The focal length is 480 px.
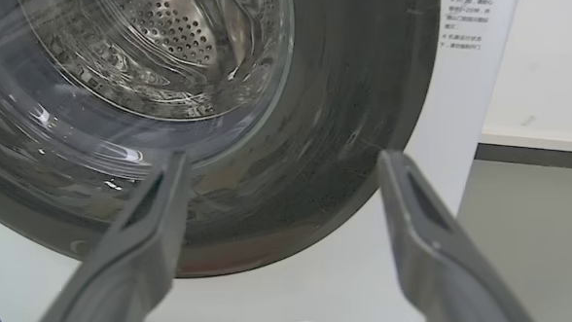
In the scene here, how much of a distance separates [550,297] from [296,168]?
0.59 metres

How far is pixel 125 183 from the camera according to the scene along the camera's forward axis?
45.6cm

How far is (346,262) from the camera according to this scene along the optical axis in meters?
0.50

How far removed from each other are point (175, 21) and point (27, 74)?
155mm

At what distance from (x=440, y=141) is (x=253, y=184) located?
0.527 feet

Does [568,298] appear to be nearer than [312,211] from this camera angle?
No

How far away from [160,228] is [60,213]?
0.43m

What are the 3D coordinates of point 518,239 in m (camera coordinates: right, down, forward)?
(0.416, 0.140, 0.875)

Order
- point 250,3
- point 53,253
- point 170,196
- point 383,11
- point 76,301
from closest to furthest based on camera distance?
point 76,301, point 170,196, point 383,11, point 250,3, point 53,253

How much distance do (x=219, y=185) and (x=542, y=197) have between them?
793 mm

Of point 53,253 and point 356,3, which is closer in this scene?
point 356,3

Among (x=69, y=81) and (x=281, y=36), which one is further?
(x=69, y=81)

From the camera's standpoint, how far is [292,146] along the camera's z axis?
15.34 inches

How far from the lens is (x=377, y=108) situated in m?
0.34

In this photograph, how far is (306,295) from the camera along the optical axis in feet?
1.76

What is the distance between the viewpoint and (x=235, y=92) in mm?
436

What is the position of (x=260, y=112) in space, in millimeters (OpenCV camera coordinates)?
(-23, -42, 404)

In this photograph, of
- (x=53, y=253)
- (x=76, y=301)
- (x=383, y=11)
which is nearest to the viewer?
(x=76, y=301)

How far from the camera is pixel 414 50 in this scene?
30.5 centimetres

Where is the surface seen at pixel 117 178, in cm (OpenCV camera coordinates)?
(-16.2, 1.6, 45.8)

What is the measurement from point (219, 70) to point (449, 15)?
0.21 metres

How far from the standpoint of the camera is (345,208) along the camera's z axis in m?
0.39

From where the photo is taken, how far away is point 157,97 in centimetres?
47.4
